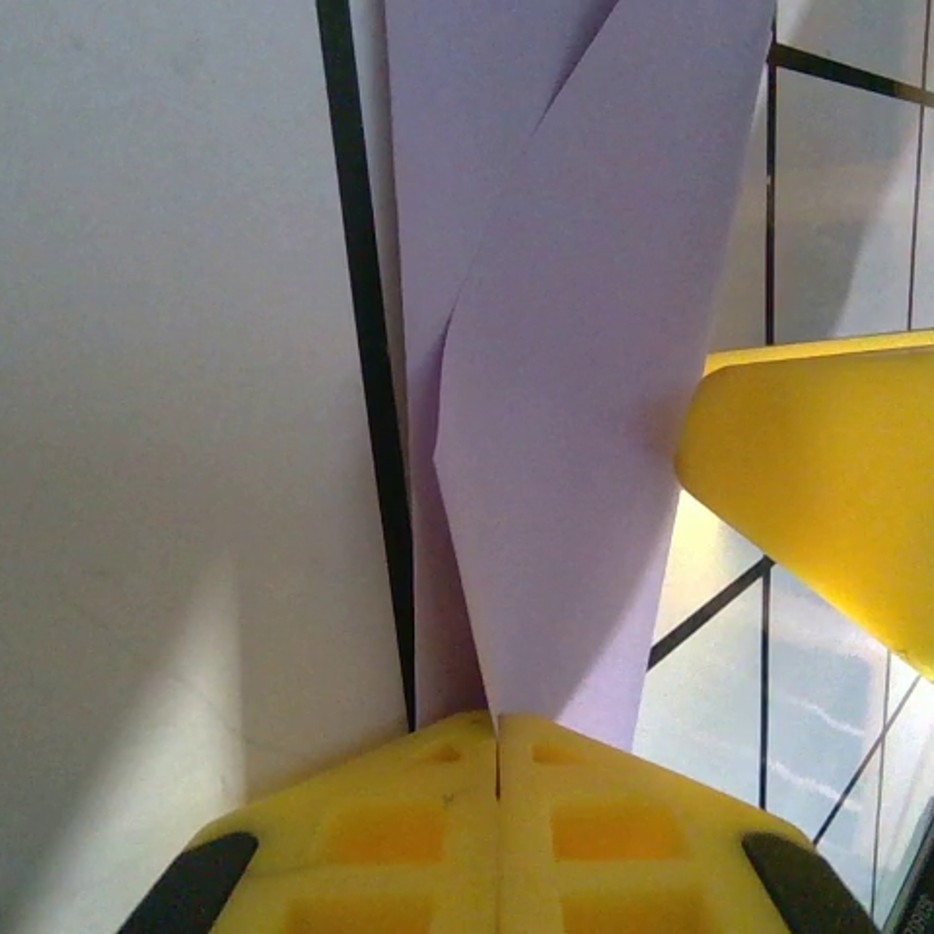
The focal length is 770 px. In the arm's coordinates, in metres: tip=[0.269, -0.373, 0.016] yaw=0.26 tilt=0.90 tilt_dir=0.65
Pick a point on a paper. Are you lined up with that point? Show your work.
Paper: pixel (576, 244)
Going straight down, the gripper lands at: (457, 736)
Gap right in the picture ≈ 0.018 m
Gap up in the picture ≈ 0.061 m
Picture right, in the arm's axes = (cos(yaw), sin(yaw)) = (cos(0.26), sin(0.26)) = (0.966, 0.257)
Picture up, in the arm's axes = (-sin(yaw), cos(yaw)) = (-0.257, 0.966)
Move = gap right · picture right + gap up · picture up = 0.018 · (0.966, 0.257) + 0.061 · (-0.257, 0.966) = (0.002, 0.064) m
Goal = tip + move = (0.269, -0.373) + (0.002, 0.064) = (0.271, -0.309) m
Distance to move = √(0.002² + 0.064²) = 0.064 m
Lined up (within 0.02 m)? 0.064 ≥ 0.02, so no
